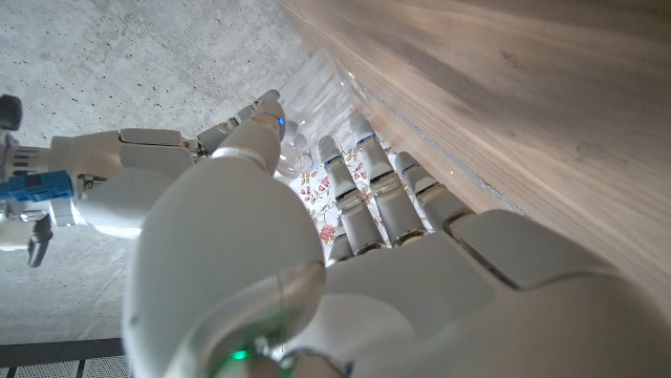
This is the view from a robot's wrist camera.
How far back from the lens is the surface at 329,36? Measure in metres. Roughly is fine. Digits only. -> 0.36
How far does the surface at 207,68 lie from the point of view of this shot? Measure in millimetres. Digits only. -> 636
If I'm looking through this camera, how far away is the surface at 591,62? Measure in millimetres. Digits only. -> 81
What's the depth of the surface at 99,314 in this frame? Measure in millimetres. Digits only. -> 1016
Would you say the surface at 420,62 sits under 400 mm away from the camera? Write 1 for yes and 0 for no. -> 1
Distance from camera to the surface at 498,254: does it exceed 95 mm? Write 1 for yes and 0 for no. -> 0
